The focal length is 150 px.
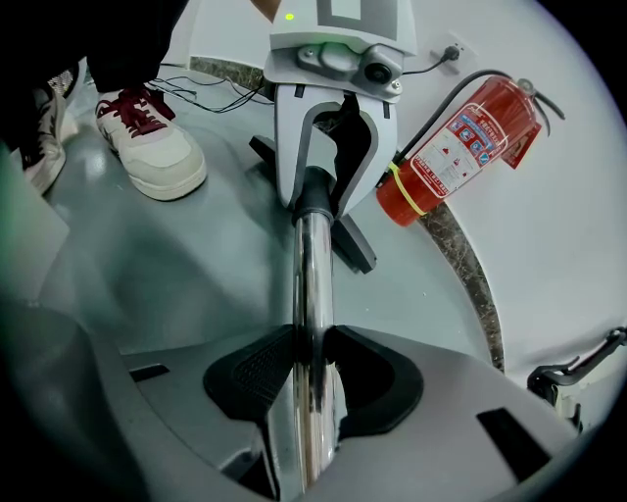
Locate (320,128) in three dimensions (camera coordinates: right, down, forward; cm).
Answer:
(1.9, -39.3, 39.3)

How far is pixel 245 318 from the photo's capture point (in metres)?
0.14

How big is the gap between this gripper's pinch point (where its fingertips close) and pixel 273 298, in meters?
0.06

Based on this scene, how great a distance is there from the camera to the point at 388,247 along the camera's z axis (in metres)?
0.28

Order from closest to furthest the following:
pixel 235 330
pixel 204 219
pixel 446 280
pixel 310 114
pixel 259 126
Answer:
pixel 310 114, pixel 235 330, pixel 204 219, pixel 259 126, pixel 446 280

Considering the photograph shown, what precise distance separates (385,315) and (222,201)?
0.29 metres

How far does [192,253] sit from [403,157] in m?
0.46

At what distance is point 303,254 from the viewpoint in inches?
4.33

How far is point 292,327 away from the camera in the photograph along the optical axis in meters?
0.10

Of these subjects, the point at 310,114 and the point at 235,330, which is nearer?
the point at 310,114

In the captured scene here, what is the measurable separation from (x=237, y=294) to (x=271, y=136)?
1.089ft

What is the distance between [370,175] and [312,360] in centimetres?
15.7

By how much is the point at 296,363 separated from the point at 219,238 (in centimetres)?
15.1

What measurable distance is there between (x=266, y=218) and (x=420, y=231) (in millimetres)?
436

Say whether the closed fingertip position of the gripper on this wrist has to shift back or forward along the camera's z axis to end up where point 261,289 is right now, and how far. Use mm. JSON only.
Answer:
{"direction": "forward", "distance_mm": 49}

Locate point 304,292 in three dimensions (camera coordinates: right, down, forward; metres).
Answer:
(-0.008, 0.029, 0.103)

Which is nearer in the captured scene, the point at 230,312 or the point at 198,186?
the point at 230,312

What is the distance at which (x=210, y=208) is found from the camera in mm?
163

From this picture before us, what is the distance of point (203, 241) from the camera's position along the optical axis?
14.6 centimetres

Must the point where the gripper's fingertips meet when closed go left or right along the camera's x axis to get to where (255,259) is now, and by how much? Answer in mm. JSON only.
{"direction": "left", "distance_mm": 62}

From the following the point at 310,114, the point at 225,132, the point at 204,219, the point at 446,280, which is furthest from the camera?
the point at 446,280

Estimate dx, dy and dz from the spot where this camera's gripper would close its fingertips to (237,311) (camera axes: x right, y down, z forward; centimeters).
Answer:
(-7.2, 0.8, 3.0)

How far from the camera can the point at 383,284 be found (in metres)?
0.24

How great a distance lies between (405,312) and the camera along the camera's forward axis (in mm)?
237

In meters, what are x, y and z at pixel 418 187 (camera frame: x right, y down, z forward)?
(0.220, -0.136, 0.262)

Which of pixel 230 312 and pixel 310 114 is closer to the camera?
pixel 310 114

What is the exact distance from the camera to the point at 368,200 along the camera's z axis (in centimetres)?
32.4
